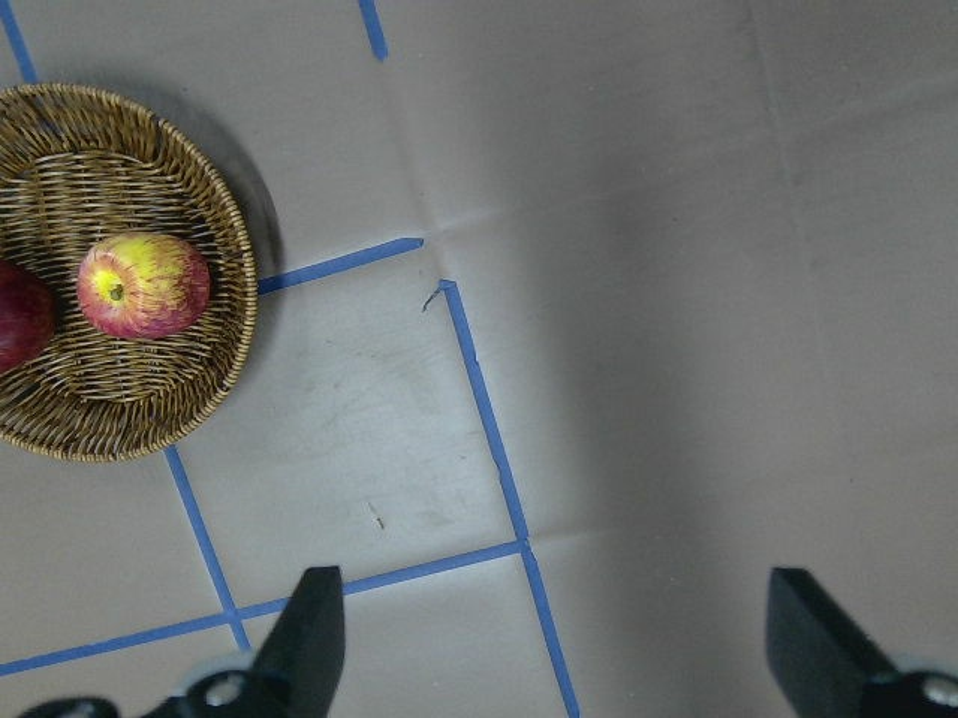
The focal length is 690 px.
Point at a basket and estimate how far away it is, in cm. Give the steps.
Pixel: (95, 168)
Endpoints: (127, 100), (127, 458)
Size in the image = 458 - 100 = 358 px
Physical size ~ 24.0 cm
Depth = focal length * physical size / size in the image = 690 * 24.0 / 358 = 46.3 cm
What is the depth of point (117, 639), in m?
0.56
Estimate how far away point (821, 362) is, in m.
0.48
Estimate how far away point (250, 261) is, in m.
0.46
